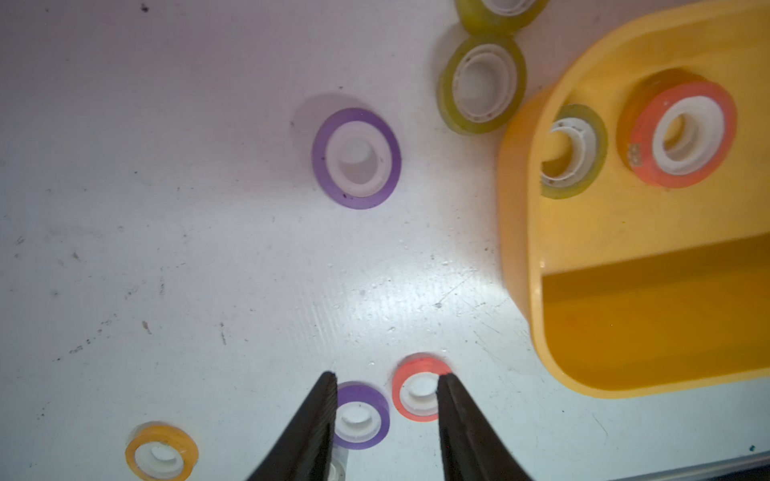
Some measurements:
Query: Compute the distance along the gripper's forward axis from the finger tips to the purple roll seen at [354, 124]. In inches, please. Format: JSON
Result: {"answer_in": 4.5}
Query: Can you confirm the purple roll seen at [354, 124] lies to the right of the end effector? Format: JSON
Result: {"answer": false}
